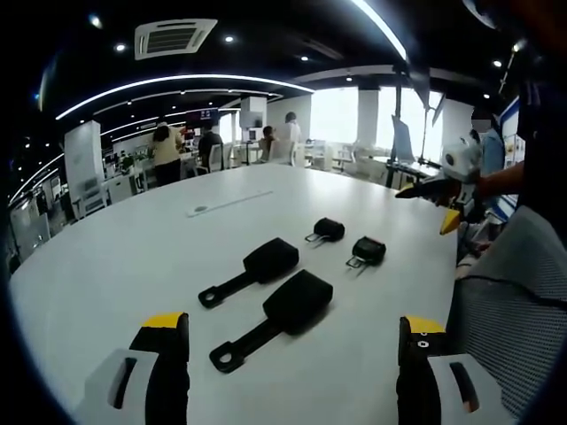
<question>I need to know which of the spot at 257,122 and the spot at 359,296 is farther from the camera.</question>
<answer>The spot at 257,122.</answer>
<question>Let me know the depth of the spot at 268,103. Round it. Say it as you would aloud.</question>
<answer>Five hundred thirty centimetres.</answer>
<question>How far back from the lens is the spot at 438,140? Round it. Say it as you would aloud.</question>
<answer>Two hundred forty-six centimetres.</answer>
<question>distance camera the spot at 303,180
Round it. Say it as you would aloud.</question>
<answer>Seventy-six centimetres.</answer>
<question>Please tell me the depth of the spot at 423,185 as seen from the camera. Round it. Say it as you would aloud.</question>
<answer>Twenty-nine centimetres.</answer>
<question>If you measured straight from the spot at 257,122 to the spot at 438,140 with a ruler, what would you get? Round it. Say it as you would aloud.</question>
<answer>Four hundred thirty-eight centimetres.</answer>
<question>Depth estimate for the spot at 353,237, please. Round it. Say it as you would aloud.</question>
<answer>Thirty-seven centimetres.</answer>
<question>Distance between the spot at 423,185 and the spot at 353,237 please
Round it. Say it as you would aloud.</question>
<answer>Eighteen centimetres.</answer>
